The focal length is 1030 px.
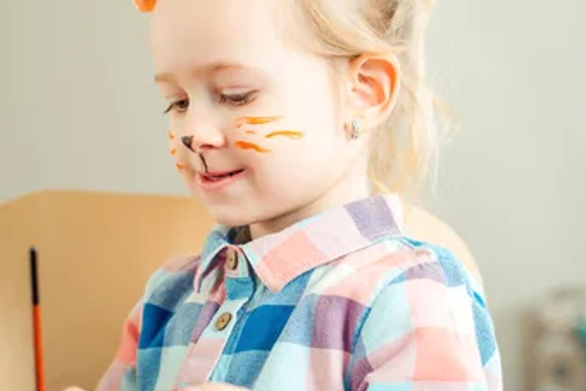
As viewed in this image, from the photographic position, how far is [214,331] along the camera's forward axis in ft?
1.75

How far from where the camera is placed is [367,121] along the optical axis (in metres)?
0.55

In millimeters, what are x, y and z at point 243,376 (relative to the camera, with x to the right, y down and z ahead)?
(-24, 88, 504)

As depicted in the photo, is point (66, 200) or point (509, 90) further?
point (509, 90)

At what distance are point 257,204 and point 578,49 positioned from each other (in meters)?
2.27

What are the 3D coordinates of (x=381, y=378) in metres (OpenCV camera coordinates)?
(0.04, 0.08, 0.45)

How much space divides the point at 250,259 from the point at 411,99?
0.14 metres

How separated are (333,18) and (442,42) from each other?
24cm

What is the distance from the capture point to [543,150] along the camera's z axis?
104 inches

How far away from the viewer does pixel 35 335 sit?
0.38 m

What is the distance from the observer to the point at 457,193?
2.57 meters

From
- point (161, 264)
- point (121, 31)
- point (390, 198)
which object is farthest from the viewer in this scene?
point (121, 31)

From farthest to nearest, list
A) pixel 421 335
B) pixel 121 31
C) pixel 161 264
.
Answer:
pixel 121 31 > pixel 161 264 > pixel 421 335

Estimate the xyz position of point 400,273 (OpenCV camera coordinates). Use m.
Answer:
(0.05, 0.04, 0.50)

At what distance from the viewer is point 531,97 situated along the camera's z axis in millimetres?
2633

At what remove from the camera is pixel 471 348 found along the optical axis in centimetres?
47

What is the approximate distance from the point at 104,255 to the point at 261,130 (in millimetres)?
275

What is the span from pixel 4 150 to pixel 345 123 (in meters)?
1.95

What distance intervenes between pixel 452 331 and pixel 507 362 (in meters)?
2.28

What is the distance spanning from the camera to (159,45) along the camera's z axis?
51cm

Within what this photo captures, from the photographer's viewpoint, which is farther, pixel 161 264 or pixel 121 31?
pixel 121 31

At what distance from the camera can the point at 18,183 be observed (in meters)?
2.40

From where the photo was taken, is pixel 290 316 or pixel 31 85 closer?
pixel 290 316
